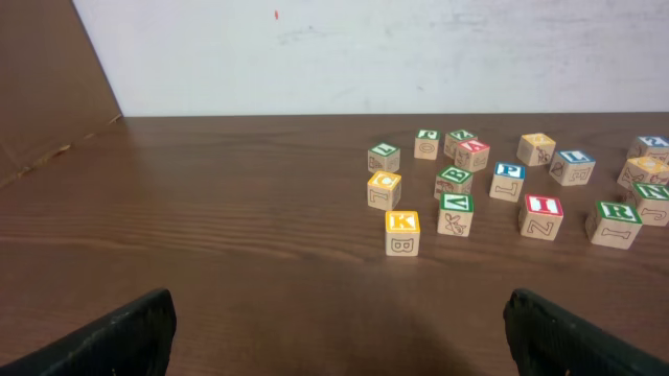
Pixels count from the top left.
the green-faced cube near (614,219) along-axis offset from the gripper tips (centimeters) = 18.2
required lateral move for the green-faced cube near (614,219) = right
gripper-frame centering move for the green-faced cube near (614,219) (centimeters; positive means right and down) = [24.3, 8.2]
